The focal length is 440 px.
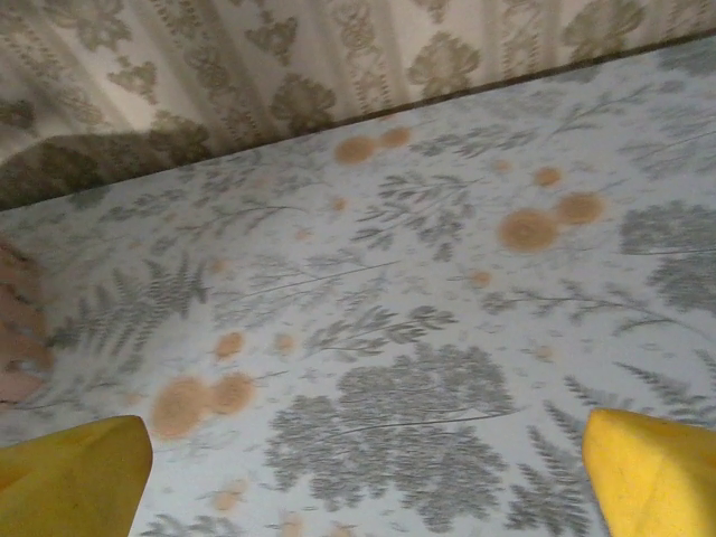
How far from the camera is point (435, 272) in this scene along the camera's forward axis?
1.048 feet

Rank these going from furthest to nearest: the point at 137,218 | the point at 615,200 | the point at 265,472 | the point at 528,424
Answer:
the point at 137,218
the point at 615,200
the point at 265,472
the point at 528,424

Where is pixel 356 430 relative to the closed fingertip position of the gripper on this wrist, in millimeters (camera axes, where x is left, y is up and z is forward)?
(4, -65, 178)

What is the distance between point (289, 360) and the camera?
310 millimetres

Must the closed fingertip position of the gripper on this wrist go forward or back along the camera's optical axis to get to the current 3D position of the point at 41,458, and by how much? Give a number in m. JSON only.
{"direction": "back", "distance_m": 0.022}

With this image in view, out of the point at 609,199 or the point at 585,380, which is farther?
the point at 609,199

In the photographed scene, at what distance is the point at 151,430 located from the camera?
0.307 meters

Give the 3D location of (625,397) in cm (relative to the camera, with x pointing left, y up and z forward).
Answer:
(-14.8, -7.3, 24.2)

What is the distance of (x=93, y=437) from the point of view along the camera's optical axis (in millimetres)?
79

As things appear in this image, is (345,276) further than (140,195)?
No

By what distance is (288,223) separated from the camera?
386 mm

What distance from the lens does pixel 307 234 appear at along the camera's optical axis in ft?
1.221

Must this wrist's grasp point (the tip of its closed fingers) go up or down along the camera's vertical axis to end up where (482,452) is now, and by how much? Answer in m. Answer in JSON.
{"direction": "down", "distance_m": 0.069}

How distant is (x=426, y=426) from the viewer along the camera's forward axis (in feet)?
0.858

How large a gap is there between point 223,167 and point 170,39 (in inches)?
4.88

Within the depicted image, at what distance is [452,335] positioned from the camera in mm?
289

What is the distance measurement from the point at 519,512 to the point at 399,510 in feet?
0.208

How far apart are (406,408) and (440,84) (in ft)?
1.024

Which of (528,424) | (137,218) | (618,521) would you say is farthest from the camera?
(137,218)

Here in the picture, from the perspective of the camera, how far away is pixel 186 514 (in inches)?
10.57

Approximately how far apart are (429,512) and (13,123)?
1.715 ft

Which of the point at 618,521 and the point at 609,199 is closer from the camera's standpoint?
the point at 618,521

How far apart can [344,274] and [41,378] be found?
261 mm

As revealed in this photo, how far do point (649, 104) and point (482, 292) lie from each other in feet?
0.729

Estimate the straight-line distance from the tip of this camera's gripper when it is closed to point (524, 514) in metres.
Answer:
0.181

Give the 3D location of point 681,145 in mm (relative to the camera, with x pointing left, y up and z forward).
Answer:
(-242, 92, 325)

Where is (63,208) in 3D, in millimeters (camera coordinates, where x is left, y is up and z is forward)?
(339, 68, 491)
